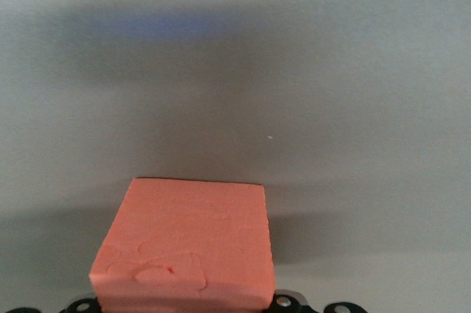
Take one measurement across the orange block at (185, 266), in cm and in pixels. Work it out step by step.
Actual span ≈ 6.1 cm
Endpoints: (92, 266), (272, 266)
Span in pixels = 272 − 92 = 180 px
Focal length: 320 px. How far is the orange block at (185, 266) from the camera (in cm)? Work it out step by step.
Depth = focal length × actual span ÷ span in pixels = 320 × 6.1 ÷ 180 = 10.8 cm
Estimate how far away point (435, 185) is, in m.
0.138
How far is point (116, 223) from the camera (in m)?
0.124
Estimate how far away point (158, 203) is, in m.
0.135
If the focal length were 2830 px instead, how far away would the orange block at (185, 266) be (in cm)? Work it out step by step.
Depth = focal length × actual span ÷ span in pixels = 2830 × 6.1 ÷ 180 = 95.9 cm
